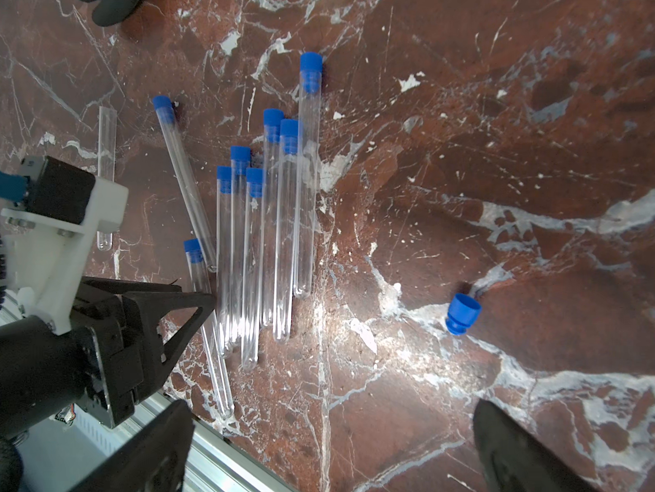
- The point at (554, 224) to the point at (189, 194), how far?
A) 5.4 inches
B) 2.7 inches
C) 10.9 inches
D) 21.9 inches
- C) 10.9 inches
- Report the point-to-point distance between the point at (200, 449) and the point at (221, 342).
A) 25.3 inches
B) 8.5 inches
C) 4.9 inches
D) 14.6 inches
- C) 4.9 inches
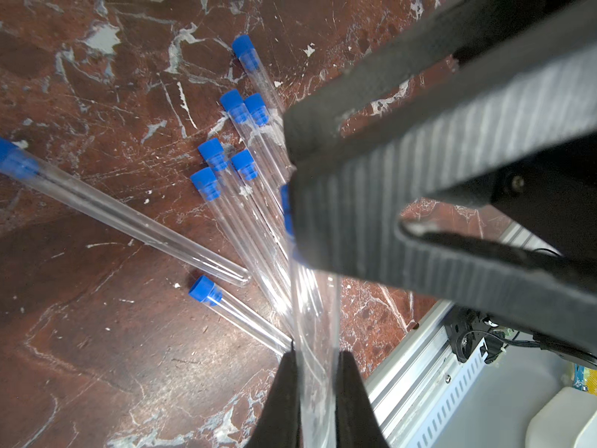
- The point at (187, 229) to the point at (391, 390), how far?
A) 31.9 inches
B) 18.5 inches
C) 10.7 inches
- C) 10.7 inches
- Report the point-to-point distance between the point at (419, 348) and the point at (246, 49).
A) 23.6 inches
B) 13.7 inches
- B) 13.7 inches
